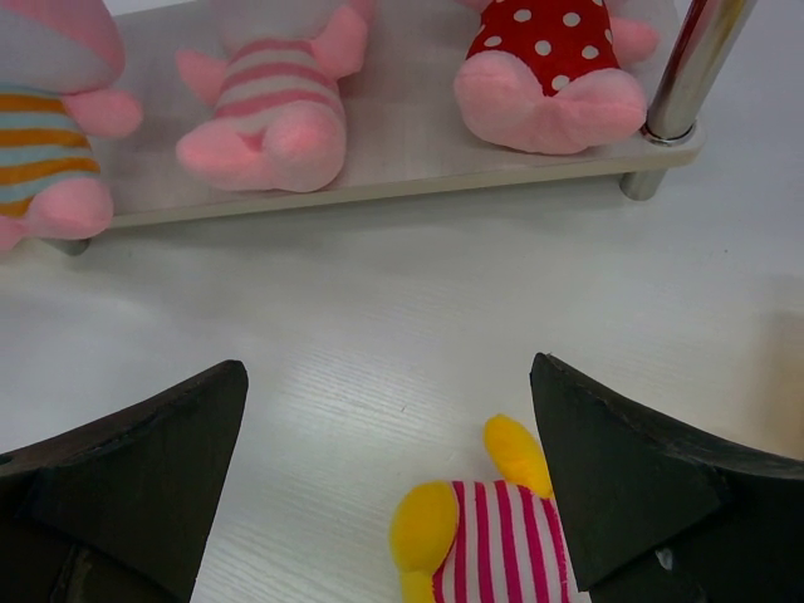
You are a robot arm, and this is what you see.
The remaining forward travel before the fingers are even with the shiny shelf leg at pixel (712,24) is 6.0 inches.
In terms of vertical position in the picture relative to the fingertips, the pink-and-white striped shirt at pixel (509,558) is further down.
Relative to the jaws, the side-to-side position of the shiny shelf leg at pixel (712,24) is 5.6 inches right.
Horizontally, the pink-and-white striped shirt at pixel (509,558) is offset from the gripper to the right.
